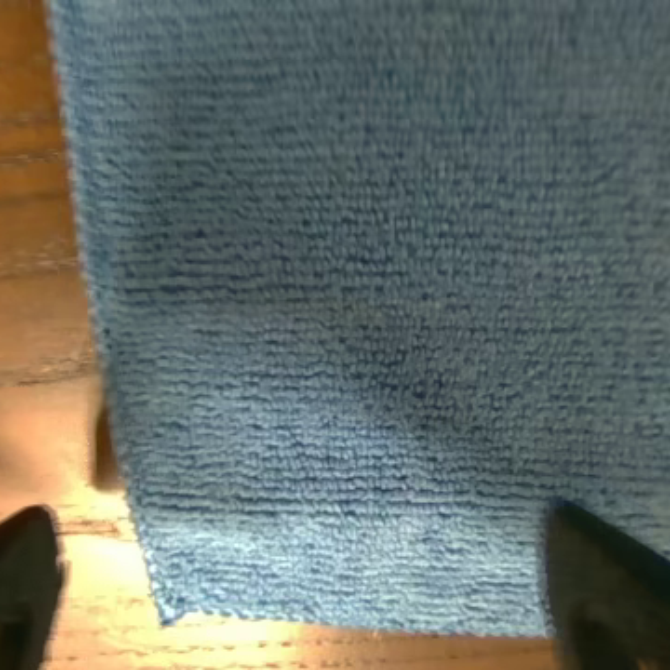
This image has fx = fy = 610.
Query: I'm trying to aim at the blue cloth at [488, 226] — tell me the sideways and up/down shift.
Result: 2.9 cm right, then 4.9 cm up.
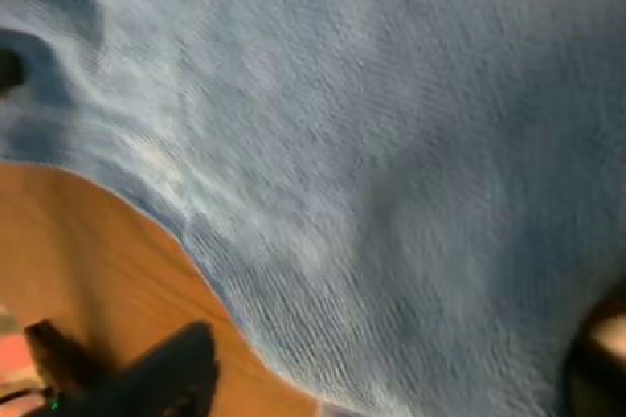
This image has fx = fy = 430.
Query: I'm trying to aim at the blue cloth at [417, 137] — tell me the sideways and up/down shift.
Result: 1.3 cm right, then 4.2 cm up.
